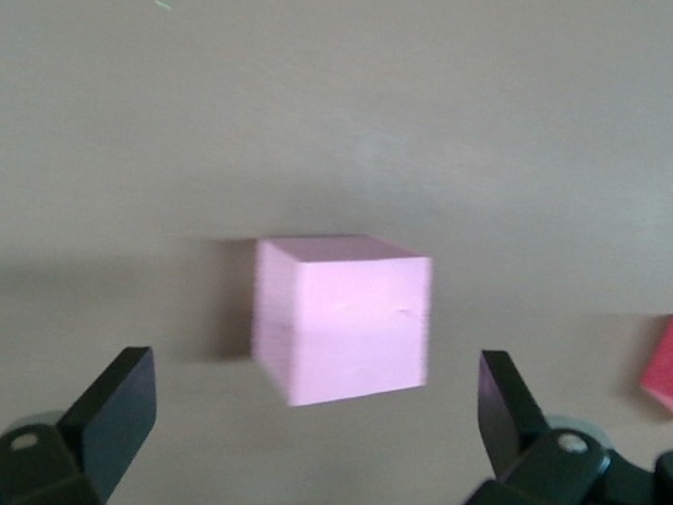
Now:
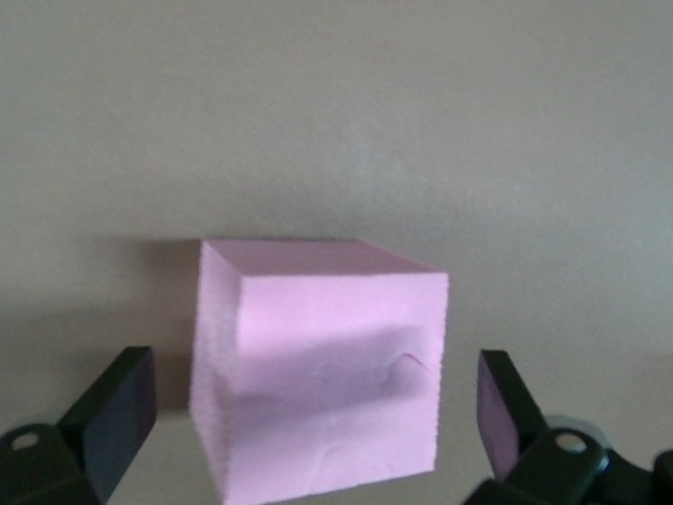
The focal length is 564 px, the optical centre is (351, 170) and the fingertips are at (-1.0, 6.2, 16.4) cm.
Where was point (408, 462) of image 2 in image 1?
[407, 379]
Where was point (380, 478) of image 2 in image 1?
[389, 389]
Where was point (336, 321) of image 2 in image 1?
[356, 290]
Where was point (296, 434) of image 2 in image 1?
[332, 363]
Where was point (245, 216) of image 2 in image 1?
[288, 221]
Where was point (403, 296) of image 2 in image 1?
[401, 273]
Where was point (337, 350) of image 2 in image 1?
[356, 308]
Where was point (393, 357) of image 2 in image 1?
[393, 311]
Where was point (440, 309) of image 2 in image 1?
[426, 281]
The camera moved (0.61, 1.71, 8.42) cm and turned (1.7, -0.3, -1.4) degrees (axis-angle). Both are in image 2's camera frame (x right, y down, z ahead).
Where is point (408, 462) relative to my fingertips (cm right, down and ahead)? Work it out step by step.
Same point in image 1: (407, 379)
Lens distortion: small
Without the rotation = (407, 379) rotated by (-1.7, 0.3, 1.4) degrees = (405, 400)
Disparity in y = 400 - 462 = -62 px
Pixels from centre = 400 - 170 = 230 px
Depth = (focal length * move down - pixels from centre * move ahead) / disparity = (564 * 1.71 - 230 * 8.42) / (-62) = (964.44 - 1936.6) / (-62) = -972.16 / (-62) = 15.7 cm
Right of the camera = (x - centre x) * depth / focal length = (408 - 351) * 15.7 / 564 = 1.6 cm
Down from the camera = (y - centre y) * depth / focal length = (462 - 170) * 15.7 / 564 = 8.1 cm
From the fingertips = (right, down, depth) - fingertips = (1.6, 8.1, 15.7) - (-1.0, 6.2, 16.4) = (2.6, 1.9, -0.7) cm
Between the fingers? no
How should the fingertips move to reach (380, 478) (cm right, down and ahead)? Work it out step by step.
Same point in image 1: (389, 389)
Lens distortion: small
Without the rotation = (389, 389) rotated by (-1.7, 0.3, 1.4) degrees = (387, 409)
Disparity in y = 409 - 478 = -69 px
Pixels from centre = 409 - 170 = 239 px
Depth = (focal length * move down - pixels from centre * move ahead) / disparity = (564 * 1.71 - 239 * 8.42) / (-69) = (964.44 - 2012.38) / (-69) = -1047.94 / (-69) = 15.2 cm
Right of the camera = (x - centre x) * depth / focal length = (380 - 351) * 15.2 / 564 = 0.8 cm
Down from the camera = (y - centre y) * depth / focal length = (478 - 170) * 15.2 / 564 = 8.3 cm
From the fingertips = (right, down, depth) - fingertips = (0.8, 8.3, 15.2) - (-1.0, 6.2, 16.4) = (1.8, 2.1, -1.2) cm
Between the fingers? no
